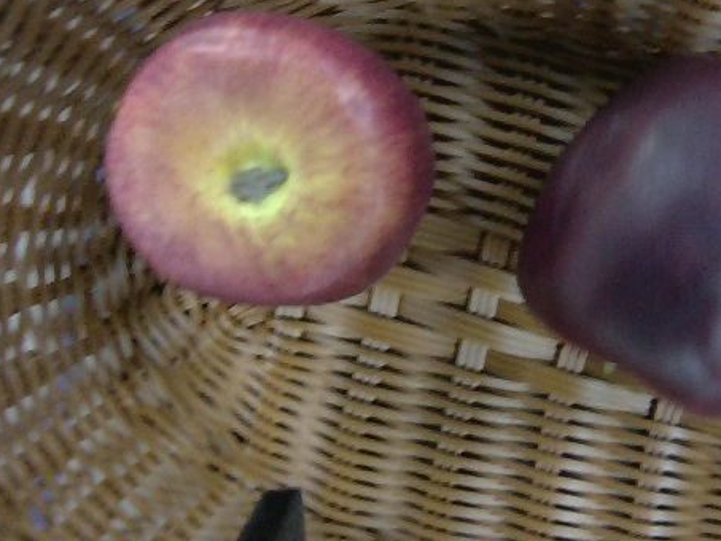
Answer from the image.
Compute the lateral displacement of the purple apple seen at (269, 156) from the center of the fingertips.
Options: 5 cm to the right | 5 cm to the left
Answer: 5 cm to the left
Find the distance between the purple apple seen at (269, 156) and the camera.
Options: 9 cm | 16 cm
Answer: 16 cm
To point directly at the purple apple seen at (269, 156), which way does the arm need to shift in the wrist camera view, upward or downward?
Options: down | up
Answer: up
